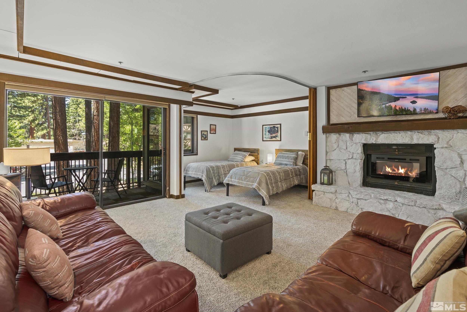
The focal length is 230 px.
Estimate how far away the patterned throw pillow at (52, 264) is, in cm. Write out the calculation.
Edges: (26, 236), (72, 295)
Actual size ≈ 35.7 cm
Size in pixels = √((72 - 26)² + (295 - 236)²) = 75 px
Distance = focal length · actual size / size in pixels = 230 · 35.7 / 75 = 109.5 cm
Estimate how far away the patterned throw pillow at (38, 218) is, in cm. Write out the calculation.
Edges: (20, 203), (62, 237)
Actual size ≈ 42.7 cm
Size in pixels = √((62 - 20)² + (237 - 203)²) = 54 px
Distance = focal length · actual size / size in pixels = 230 · 42.7 / 54 = 181.9 cm
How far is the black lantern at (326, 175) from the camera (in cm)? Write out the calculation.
Edges: (326, 165), (326, 185)
Actual size ≈ 38.8 cm
Size in pixels = 185 - 165 = 20 px
Distance = focal length · actual size / size in pixels = 230 · 38.8 / 20 = 446.2 cm
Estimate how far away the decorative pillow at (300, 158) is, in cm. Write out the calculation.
Edges: (301, 151), (299, 165)
Actual size ≈ 38.3 cm
Size in pixels = √((301 - 299)² + (165 - 151)²) = 14 px
Distance = focal length · actual size / size in pixels = 230 · 38.3 / 14 = 629.2 cm
